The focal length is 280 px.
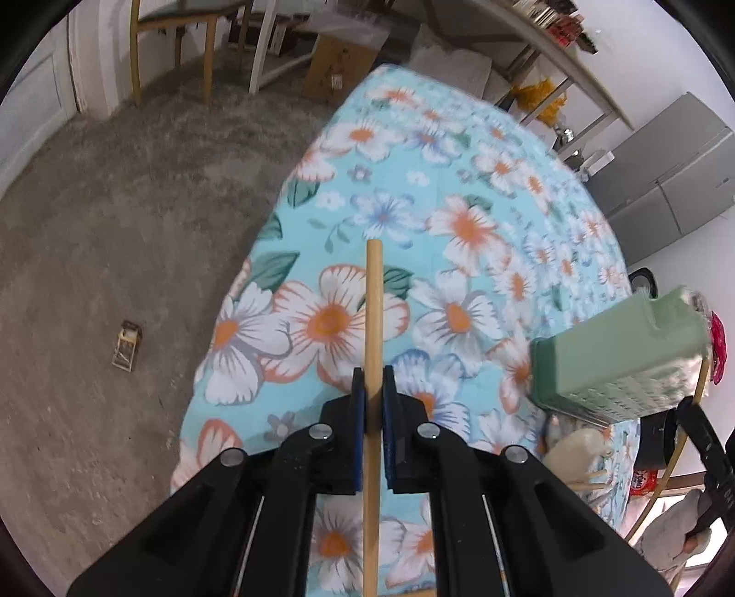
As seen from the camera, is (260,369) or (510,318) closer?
(260,369)

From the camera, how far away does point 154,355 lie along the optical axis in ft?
1.59

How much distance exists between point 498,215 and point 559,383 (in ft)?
0.47

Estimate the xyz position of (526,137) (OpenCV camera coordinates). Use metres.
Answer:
(0.226, -0.245, 0.302)

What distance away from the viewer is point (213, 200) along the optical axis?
647 millimetres

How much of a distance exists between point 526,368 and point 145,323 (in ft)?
2.29

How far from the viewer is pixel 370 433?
102 millimetres

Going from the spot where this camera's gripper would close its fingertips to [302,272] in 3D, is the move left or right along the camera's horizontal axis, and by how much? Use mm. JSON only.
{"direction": "left", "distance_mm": 34}

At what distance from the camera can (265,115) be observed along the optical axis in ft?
2.67

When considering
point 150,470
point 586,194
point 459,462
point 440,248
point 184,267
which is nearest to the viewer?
point 459,462

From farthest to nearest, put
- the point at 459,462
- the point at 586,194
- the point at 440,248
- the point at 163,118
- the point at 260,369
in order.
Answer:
the point at 163,118 > the point at 586,194 > the point at 440,248 > the point at 260,369 > the point at 459,462

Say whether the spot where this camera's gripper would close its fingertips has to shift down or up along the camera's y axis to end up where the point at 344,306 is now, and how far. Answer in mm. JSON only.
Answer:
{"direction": "up", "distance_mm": 36}

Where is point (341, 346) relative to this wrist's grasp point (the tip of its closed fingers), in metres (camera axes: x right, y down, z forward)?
(-0.013, -0.016, 0.005)

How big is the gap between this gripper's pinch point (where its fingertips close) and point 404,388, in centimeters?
2.1

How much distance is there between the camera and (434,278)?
0.16 m

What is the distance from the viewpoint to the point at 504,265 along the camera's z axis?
0.631 ft

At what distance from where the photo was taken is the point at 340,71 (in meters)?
0.80

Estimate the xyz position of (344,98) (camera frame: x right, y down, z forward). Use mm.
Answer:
(-96, -865, 923)

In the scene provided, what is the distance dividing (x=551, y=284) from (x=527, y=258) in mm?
43

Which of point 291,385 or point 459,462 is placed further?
point 291,385

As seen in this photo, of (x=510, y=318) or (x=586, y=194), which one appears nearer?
(x=510, y=318)

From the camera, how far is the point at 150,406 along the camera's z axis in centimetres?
45.0

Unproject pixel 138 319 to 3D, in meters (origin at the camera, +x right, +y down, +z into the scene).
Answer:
(-0.525, 0.025, 0.489)

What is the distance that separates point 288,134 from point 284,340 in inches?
37.64

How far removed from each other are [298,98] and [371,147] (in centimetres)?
106.2

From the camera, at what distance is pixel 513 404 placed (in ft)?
0.54

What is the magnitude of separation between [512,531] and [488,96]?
155.1 centimetres
